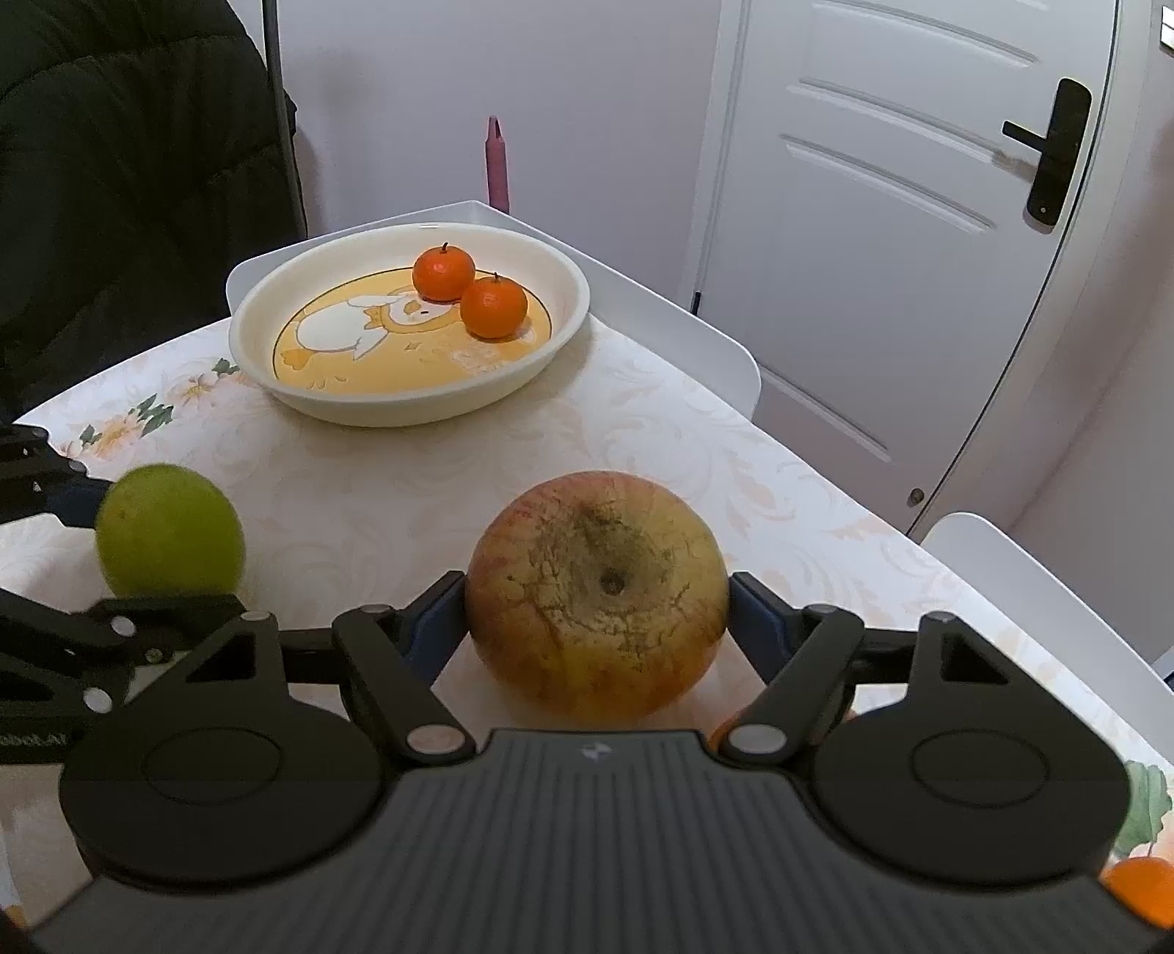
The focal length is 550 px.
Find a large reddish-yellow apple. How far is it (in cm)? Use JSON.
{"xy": [596, 591], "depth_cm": 11.6}
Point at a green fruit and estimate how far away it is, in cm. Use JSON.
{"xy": [169, 534], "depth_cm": 12.2}
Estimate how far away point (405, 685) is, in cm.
6.9
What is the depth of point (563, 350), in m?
0.307
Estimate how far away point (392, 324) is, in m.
0.305
